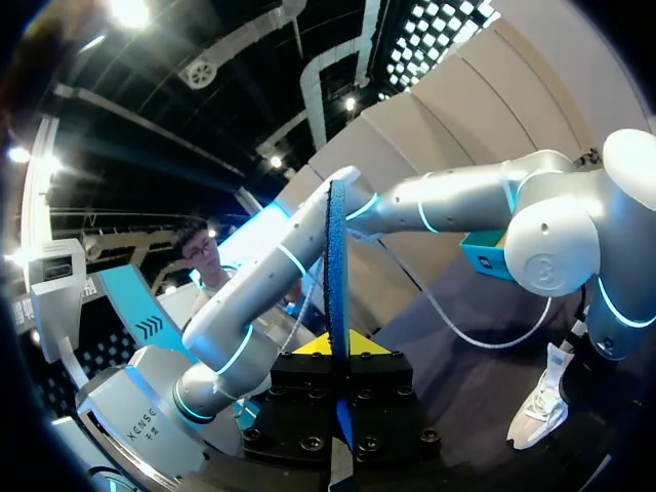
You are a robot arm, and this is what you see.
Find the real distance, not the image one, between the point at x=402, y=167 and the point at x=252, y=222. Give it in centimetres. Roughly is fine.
Around 140cm.
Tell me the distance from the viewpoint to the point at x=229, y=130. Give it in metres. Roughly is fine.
Roughly 3.77m from the viewpoint.
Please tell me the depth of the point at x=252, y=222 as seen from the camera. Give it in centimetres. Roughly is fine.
It's 178cm away.
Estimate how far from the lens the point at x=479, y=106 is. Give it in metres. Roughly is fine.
Around 1.55m.
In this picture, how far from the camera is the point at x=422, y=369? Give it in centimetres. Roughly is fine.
It's 57cm away.
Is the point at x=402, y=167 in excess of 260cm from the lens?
No
